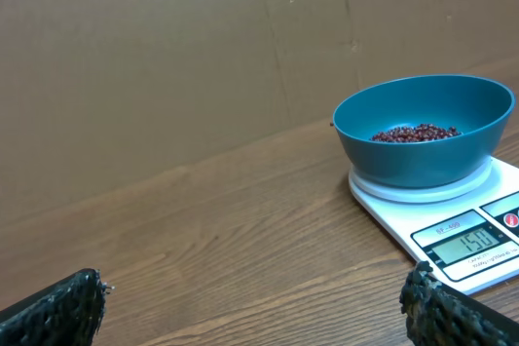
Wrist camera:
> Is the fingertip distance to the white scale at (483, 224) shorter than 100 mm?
Nope.
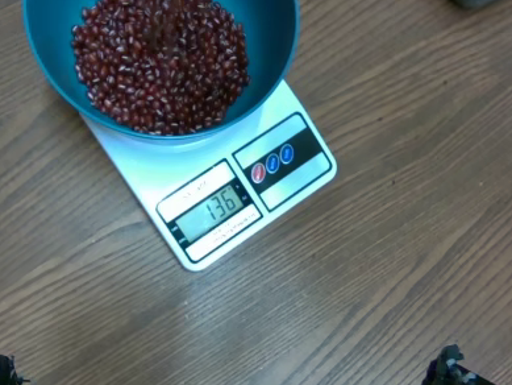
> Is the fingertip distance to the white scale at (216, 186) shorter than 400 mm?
Yep.
